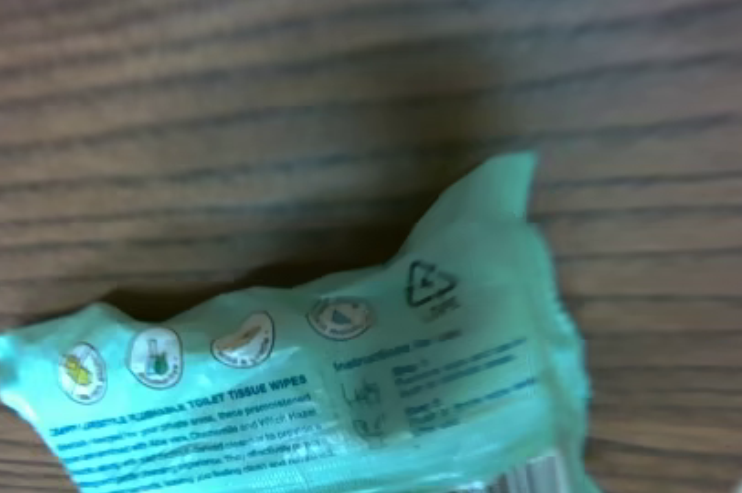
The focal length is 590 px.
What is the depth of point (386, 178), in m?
0.12
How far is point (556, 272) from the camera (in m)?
0.12
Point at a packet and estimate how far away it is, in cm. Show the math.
Pixel: (381, 382)
Edges: (68, 469), (579, 341)
Size in pixels = √((579 − 68)² + (469 − 341)²) = 527 px
Actual size ≈ 10.7 cm
Distance = focal length × actual size ÷ size in pixels = 590 × 10.7 ÷ 527 = 12.0 cm
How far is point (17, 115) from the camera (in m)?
0.13
